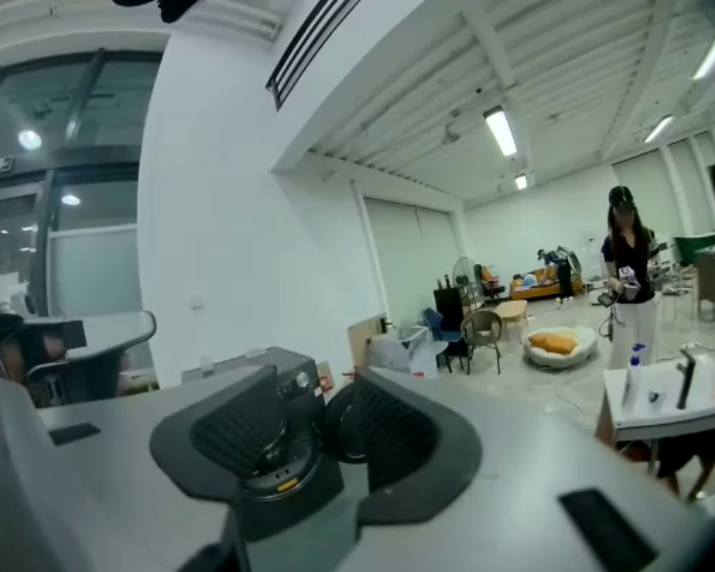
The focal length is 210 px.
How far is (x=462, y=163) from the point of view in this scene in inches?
118.73

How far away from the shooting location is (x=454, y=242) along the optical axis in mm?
5178

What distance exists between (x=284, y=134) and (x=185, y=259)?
127.4cm

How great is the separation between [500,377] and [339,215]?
2562 millimetres

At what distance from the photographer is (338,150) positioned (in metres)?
2.076

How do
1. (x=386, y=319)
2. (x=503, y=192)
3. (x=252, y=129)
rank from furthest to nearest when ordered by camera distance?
(x=503, y=192) → (x=386, y=319) → (x=252, y=129)

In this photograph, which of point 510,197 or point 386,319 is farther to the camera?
point 510,197

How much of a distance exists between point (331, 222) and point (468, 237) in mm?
4631

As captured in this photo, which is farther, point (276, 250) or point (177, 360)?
point (276, 250)

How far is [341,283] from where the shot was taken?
2.181m

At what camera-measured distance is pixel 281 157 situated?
1564mm

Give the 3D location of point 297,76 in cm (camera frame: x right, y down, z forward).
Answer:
(-48.6, -199.6, 143.2)

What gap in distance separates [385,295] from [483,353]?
1.758m

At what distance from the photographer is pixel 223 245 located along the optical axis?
1385 mm

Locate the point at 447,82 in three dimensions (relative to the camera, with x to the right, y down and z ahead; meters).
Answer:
(0.842, -1.643, 1.315)

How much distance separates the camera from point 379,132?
1895 millimetres

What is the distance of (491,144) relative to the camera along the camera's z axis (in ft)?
8.291

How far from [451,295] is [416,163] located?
76.74 inches

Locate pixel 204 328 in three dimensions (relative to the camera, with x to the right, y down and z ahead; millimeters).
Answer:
(-1042, 324, 1247)

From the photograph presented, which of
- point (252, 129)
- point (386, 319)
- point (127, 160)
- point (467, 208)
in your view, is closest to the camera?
point (127, 160)

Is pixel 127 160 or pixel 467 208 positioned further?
pixel 467 208

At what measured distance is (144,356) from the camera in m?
1.107

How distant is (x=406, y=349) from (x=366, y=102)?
7.168ft
